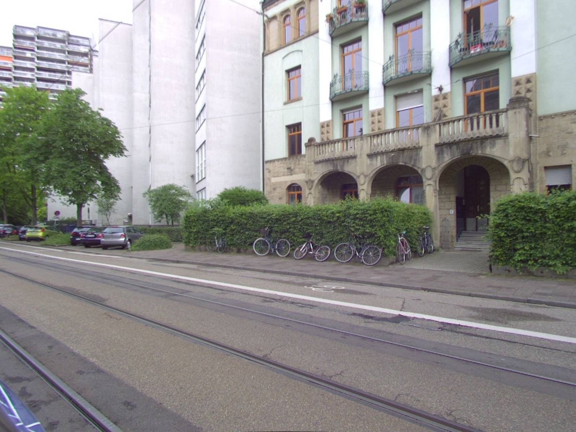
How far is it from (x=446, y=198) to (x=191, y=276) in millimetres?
11227

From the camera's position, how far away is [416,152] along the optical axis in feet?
49.0

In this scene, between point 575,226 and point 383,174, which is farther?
point 383,174

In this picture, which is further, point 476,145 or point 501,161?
point 501,161

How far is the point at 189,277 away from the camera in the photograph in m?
10.4

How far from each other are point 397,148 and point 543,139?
210 inches

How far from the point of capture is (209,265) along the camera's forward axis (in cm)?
1325

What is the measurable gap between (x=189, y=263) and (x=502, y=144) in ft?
40.6

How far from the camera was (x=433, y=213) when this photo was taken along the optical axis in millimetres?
14288

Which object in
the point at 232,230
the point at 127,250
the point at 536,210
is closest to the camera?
the point at 536,210

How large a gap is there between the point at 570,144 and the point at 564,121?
2.93 ft

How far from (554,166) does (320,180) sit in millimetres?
9691

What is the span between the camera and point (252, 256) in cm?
1493

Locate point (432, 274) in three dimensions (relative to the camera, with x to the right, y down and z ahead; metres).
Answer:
(3.90, 1.53, 9.70)

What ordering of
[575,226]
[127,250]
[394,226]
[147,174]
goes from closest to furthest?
[575,226], [394,226], [127,250], [147,174]

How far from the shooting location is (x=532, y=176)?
13315 mm

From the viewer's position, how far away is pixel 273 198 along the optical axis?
23062 millimetres

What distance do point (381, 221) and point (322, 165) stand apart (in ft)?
23.4

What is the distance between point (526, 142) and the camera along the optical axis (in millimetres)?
12407

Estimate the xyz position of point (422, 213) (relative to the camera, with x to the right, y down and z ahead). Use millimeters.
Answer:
(5090, -96, 13564)

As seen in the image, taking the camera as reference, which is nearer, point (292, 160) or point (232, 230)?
point (232, 230)

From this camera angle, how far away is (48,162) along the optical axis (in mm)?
26295

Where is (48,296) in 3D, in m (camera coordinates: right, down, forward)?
(-4.93, 1.60, 7.41)
